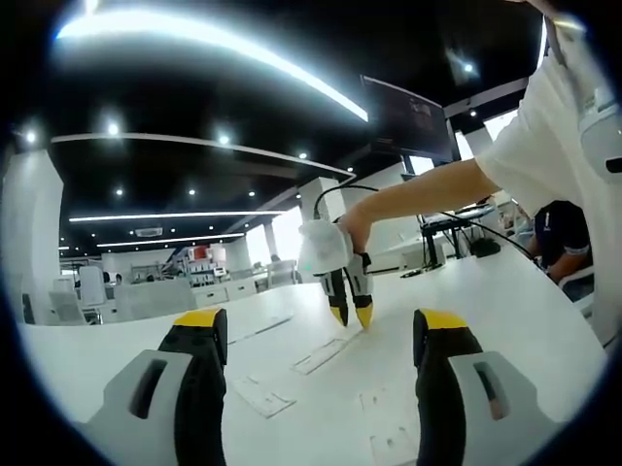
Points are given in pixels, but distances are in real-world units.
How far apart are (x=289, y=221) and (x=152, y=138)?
14.794ft

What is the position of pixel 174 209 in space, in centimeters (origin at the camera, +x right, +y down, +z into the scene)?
(-349.3, -41.9, 413.2)

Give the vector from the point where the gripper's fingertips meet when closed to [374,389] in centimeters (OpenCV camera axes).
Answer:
(6.0, 11.4, 2.7)

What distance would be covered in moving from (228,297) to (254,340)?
7.939ft

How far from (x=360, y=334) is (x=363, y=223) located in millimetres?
186

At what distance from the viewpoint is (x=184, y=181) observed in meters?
3.324

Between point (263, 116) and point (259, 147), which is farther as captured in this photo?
point (259, 147)

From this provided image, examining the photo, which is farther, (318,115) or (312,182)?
(312,182)

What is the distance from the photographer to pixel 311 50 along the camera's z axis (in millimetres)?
1664

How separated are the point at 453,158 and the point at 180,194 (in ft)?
15.287

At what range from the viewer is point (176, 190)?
3.512 meters

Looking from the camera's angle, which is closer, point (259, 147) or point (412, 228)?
point (259, 147)

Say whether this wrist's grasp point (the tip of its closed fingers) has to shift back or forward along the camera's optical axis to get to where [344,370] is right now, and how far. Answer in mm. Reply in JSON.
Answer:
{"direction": "forward", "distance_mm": 81}

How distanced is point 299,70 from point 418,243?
2.213 meters

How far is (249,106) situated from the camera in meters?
2.304

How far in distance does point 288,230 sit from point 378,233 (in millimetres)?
2587

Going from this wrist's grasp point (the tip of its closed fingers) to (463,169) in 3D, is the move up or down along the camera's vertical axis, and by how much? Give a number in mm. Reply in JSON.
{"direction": "up", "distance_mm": 136}

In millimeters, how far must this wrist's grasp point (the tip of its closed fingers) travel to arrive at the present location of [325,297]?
587

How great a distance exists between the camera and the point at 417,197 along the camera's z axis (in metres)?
0.276

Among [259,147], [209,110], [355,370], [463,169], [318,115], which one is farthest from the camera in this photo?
[259,147]

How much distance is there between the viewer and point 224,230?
5653mm

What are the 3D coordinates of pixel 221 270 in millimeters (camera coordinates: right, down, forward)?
(-2505, 1147, 4853)

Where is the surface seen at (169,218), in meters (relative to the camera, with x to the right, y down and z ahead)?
(-3.968, -0.199, 4.480)

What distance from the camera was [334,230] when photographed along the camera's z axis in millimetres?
270

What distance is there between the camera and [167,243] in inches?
194.93

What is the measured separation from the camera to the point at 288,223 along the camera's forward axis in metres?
5.998

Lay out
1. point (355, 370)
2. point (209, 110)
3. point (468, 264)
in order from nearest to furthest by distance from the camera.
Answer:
point (355, 370) → point (468, 264) → point (209, 110)
